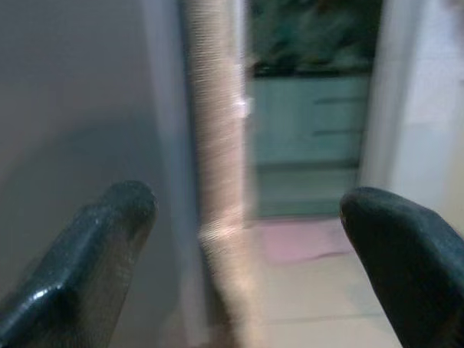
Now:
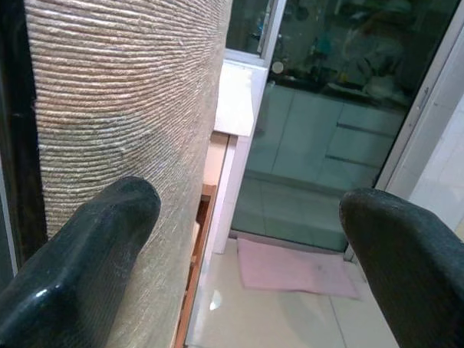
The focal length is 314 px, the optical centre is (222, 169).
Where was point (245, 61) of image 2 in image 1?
hidden
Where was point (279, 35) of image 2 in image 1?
[244, 34]
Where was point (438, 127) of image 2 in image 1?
[402, 79]
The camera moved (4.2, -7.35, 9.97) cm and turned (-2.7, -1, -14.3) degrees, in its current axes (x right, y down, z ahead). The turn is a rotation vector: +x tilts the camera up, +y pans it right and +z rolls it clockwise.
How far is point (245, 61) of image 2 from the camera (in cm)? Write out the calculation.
Match in image 1: hidden, so can't triangulate
Estimated depth ≈ 106.3 cm
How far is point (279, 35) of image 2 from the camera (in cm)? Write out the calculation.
Match in image 1: (244, 34)
Lens distortion: small
Without the rotation = (244, 34) rotated by (2.7, 1, 14.3) degrees = (285, 27)
Parallax in y = 27 - 35 = -8 px, too small to triangulate
Estimated depth ≈ 110.9 cm
